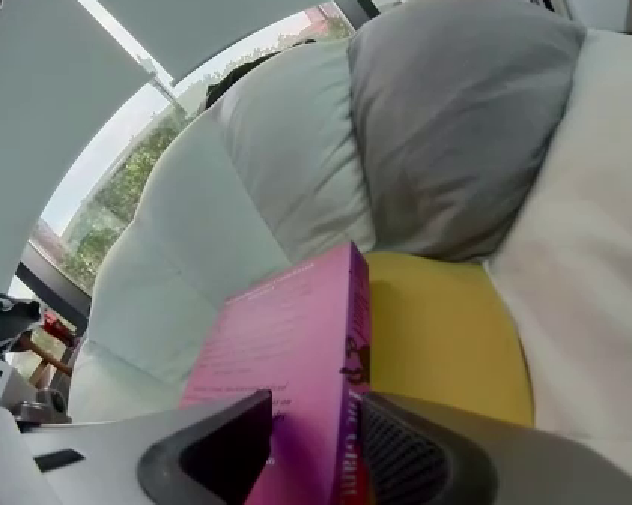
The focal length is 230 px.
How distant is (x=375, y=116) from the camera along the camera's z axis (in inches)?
8.00

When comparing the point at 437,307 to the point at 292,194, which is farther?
the point at 292,194

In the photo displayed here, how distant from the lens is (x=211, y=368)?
13.8 centimetres

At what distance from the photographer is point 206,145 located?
0.339 metres

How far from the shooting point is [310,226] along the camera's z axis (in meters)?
0.290

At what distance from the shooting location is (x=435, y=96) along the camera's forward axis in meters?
0.152

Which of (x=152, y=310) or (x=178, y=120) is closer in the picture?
(x=152, y=310)

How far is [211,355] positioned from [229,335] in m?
0.022

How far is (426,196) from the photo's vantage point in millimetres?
181

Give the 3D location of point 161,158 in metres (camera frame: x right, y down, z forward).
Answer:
(-0.283, -0.182, 0.367)

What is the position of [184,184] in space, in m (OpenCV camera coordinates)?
(-0.211, -0.115, 0.337)

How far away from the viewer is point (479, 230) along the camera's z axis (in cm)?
16.2

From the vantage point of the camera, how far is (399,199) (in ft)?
0.684

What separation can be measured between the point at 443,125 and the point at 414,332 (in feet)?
0.510

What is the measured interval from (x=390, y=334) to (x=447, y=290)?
5.7cm

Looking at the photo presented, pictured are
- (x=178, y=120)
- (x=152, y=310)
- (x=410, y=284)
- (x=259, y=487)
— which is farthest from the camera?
(x=178, y=120)

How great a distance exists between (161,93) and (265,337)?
42.98 inches

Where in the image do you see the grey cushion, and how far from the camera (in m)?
(461,133), 0.146 m
